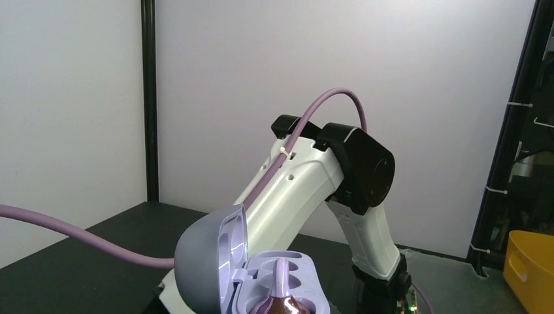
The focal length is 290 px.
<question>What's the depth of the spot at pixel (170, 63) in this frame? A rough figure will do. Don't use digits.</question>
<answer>eighty-eight centimetres</answer>
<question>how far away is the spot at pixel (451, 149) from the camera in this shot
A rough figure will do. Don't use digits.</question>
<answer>seventy centimetres</answer>
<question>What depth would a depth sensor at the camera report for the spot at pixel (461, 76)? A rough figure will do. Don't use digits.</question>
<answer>sixty-six centimetres</answer>
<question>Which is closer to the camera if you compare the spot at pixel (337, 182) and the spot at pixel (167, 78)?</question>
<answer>the spot at pixel (337, 182)</answer>
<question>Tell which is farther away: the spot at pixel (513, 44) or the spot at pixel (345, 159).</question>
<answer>the spot at pixel (513, 44)</answer>
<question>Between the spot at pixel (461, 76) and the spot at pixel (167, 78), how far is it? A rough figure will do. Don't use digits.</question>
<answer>eighty-two centimetres</answer>
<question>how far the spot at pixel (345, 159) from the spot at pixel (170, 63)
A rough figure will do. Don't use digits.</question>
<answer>eighty centimetres</answer>
